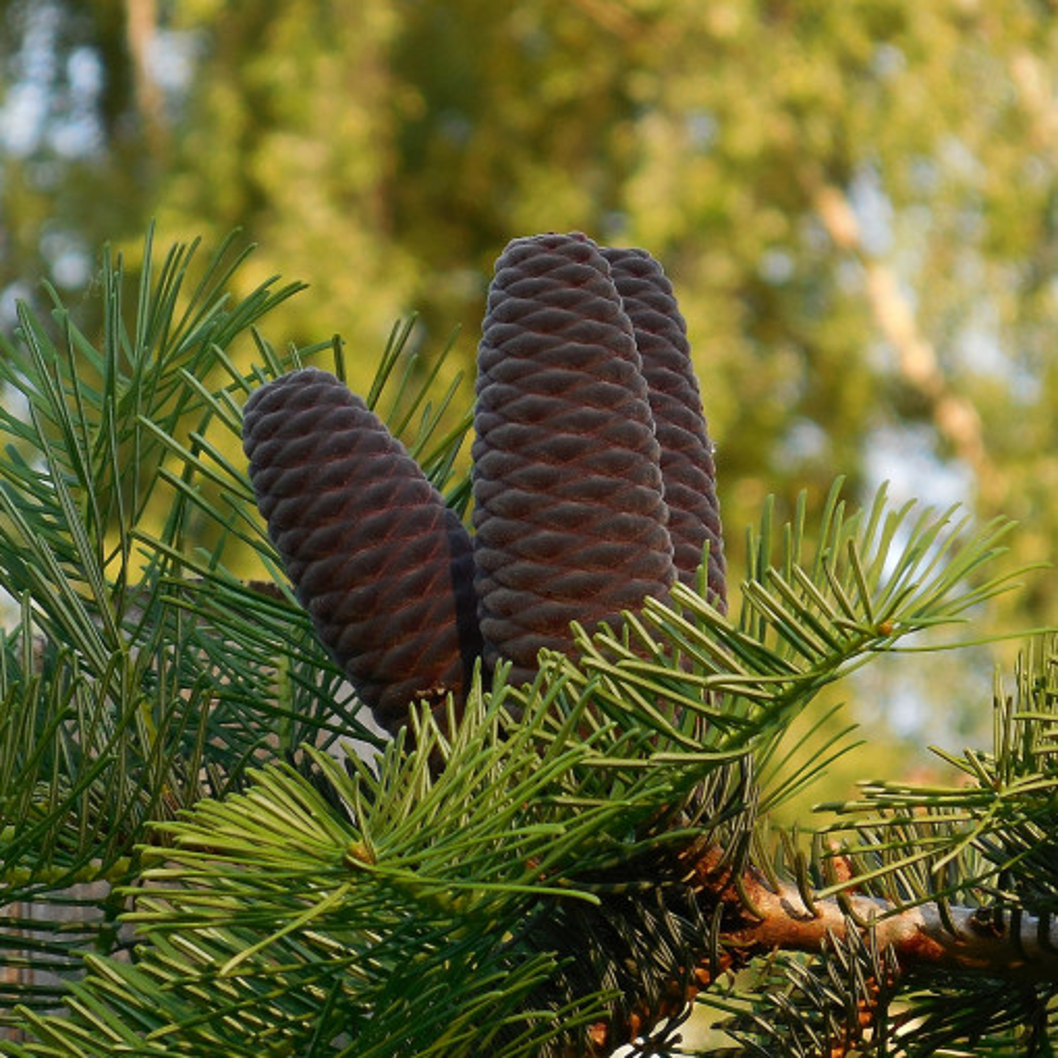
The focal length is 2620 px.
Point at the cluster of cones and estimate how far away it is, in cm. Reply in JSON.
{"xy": [534, 484], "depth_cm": 59.6}
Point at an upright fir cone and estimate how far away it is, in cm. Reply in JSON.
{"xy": [561, 455], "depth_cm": 59.7}
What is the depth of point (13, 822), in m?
0.575
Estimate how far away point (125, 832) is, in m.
0.604
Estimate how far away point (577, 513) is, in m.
0.593
